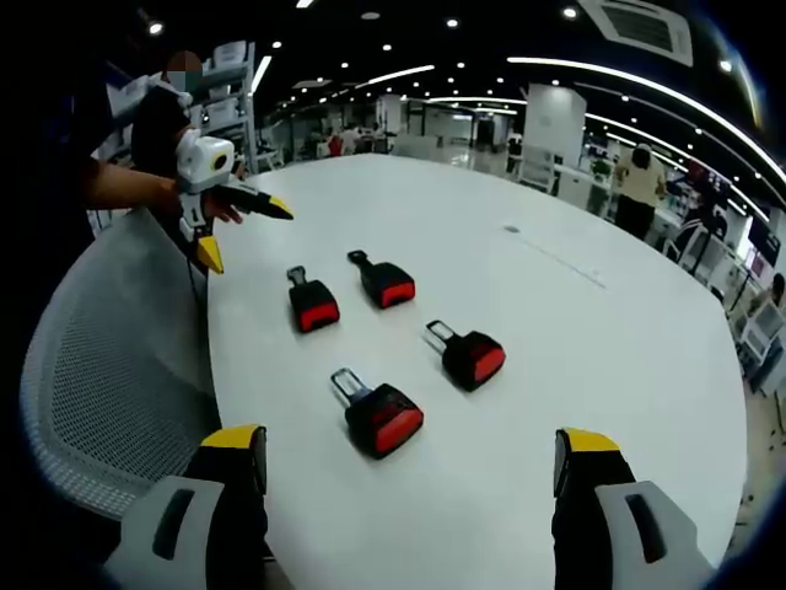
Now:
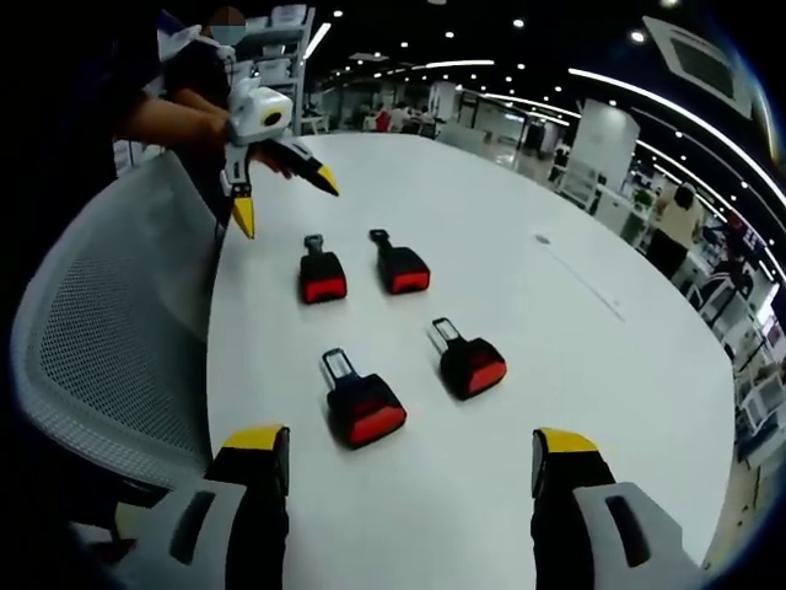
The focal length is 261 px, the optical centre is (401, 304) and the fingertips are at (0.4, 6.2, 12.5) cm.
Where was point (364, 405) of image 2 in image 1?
[381, 414]
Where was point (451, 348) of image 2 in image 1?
[449, 346]
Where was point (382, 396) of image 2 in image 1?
[396, 402]
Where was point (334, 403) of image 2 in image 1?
[352, 419]
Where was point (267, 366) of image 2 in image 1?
[278, 398]
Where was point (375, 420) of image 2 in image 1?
[395, 426]
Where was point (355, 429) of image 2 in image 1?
[378, 439]
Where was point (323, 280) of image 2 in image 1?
[315, 308]
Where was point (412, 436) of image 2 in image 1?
[431, 435]
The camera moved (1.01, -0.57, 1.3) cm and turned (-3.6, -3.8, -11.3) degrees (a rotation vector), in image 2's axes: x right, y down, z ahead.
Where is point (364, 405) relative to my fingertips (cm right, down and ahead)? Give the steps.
In image 1: (381, 414)
Lens distortion: small
With the camera's turn undone = (381, 414) rotated by (3.6, 3.8, 11.3) degrees = (380, 391)
Shift in x = 380 - 364 = 16 px
Pixels from centre = 380 - 401 = -21 px
Depth = (focal length * move right - pixels from centre * move ahead) / shift = (261 * 1.01 - (-21) * 1.3) / 16 = (263.61 - (-27.3)) / 16 = 290.91 / 16 = 18.2 cm
Right of the camera: about -2.7 cm
Down from the camera: about 7.5 cm
Offset = (right, down, depth) - fingertips = (-2.7, 7.5, 18.2) - (0.4, 6.2, 12.5) = (-3.1, 1.3, 5.7) cm
Is that point where the fingertips would close? no
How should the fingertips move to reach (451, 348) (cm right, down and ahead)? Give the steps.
In image 1: (449, 346)
Lens distortion: small
With the camera's turn undone = (449, 346) rotated by (3.6, 3.8, 11.3) degrees = (459, 340)
Shift in x = 459 - 451 = 8 px, too small to triangulate
Depth by eye: about 23.8 cm
Right of the camera = (x - centre x) * depth / focal length = (451 - 401) * 23.8 / 261 = 4.6 cm
Down from the camera = (y - centre y) * depth / focal length = (348 - 304) * 23.8 / 261 = 4.0 cm
Offset = (right, down, depth) - fingertips = (4.6, 4.0, 23.8) - (0.4, 6.2, 12.5) = (4.2, -2.2, 11.3) cm
Is that point where the fingertips would close? no
